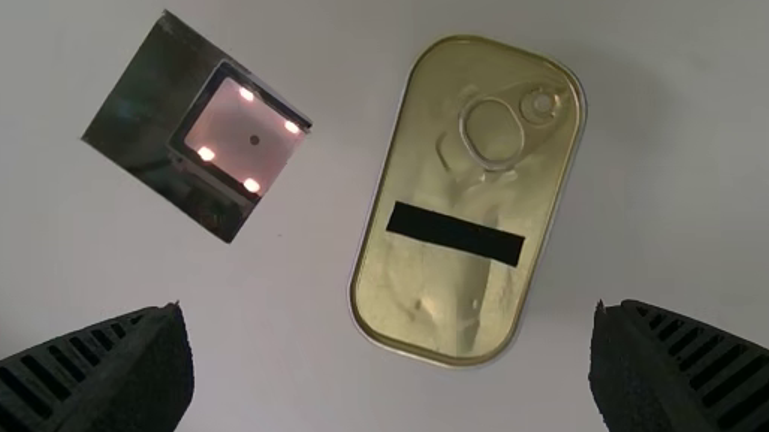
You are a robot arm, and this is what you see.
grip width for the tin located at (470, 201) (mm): 55
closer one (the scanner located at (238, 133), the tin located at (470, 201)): tin
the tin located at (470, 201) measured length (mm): 100
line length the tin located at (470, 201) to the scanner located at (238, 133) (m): 0.102
